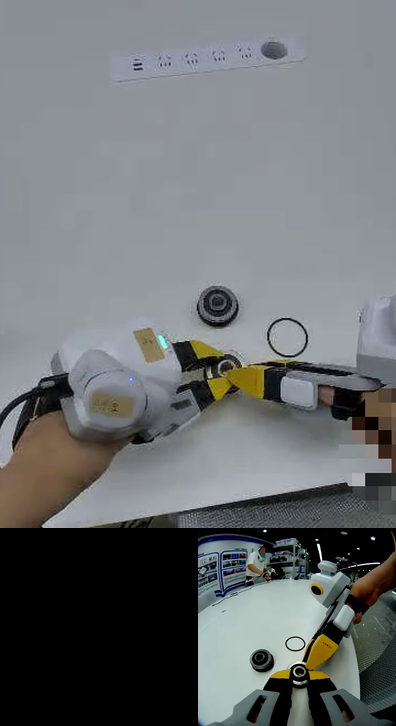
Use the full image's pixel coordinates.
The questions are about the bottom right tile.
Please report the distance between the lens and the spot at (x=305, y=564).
about 2861 mm
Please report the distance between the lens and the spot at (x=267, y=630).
about 231 mm
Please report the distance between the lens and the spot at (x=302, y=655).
about 166 mm
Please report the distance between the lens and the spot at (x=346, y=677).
about 121 mm
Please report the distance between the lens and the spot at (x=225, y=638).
about 197 mm
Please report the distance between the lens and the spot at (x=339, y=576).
about 122 mm
